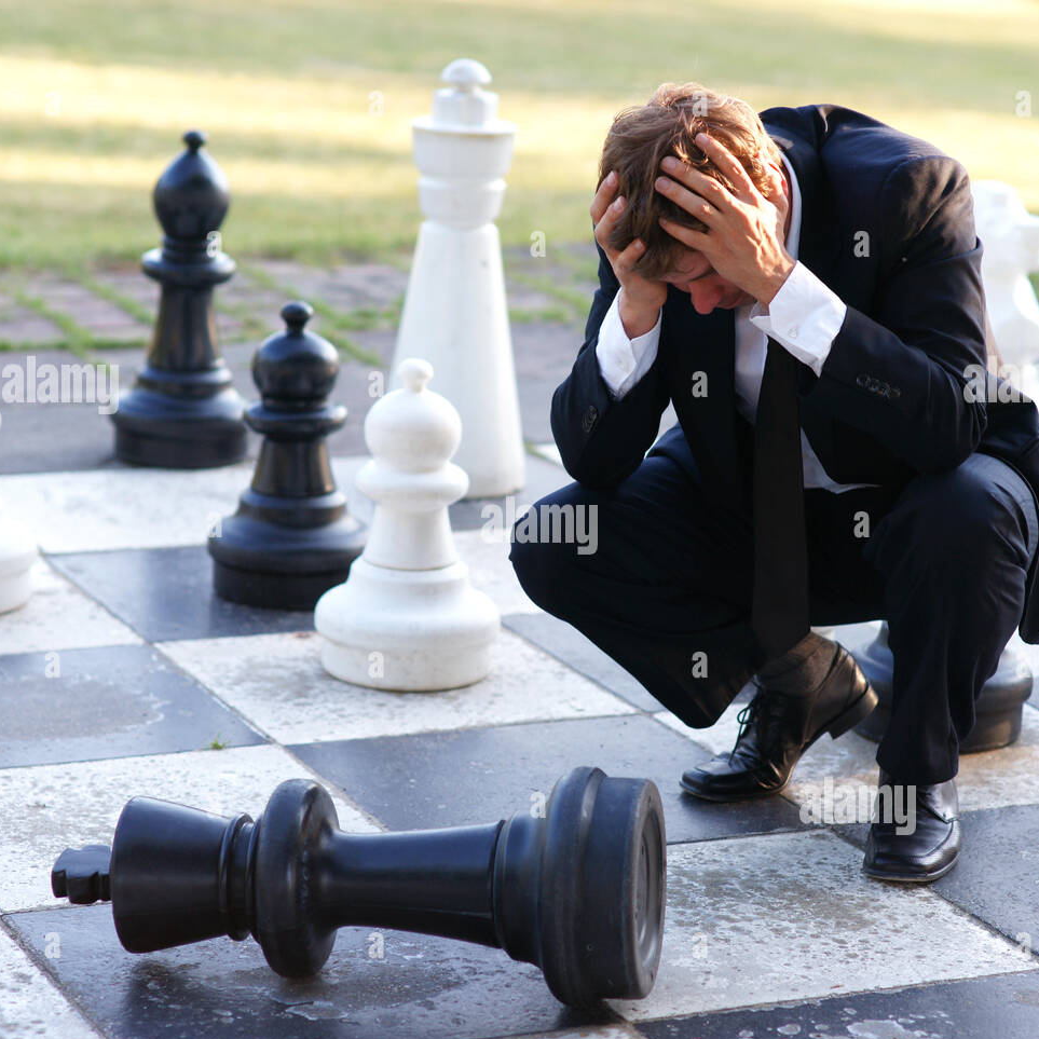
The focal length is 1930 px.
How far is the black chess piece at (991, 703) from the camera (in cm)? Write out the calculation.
Edges: (854, 658), (1033, 679)
True span ≈ 31.2 cm
Span in pixels = sqrt((1033 - 854)^2 + (679 - 658)^2) = 180 px
Distance from the camera = focal length * true span / span in pixels = 1930 * 31.2 / 180 = 334.5 cm
